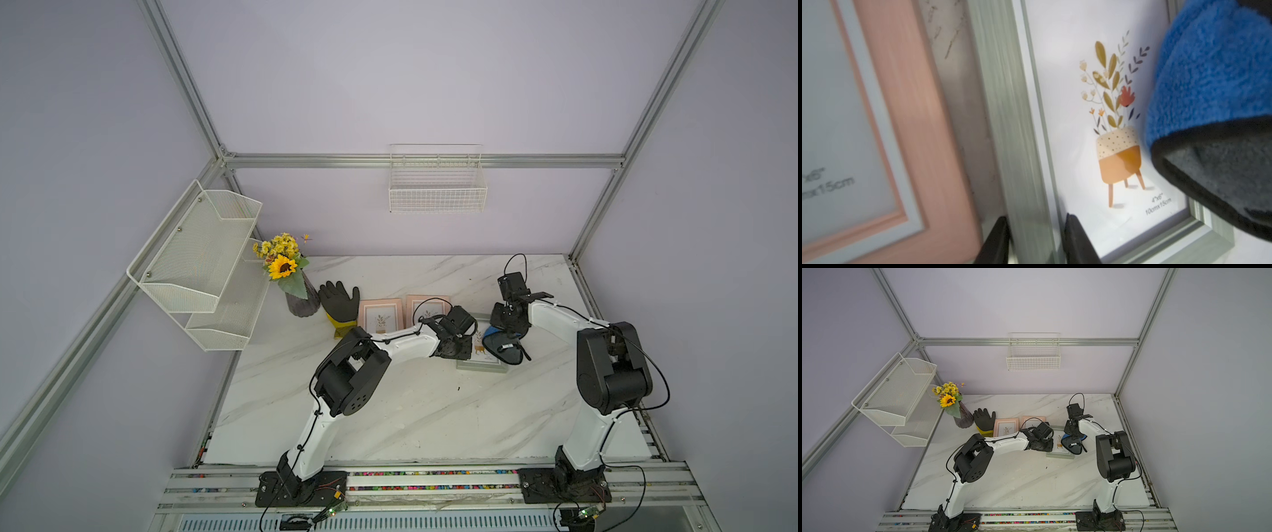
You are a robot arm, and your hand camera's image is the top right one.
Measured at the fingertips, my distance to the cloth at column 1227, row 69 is 4 inches.
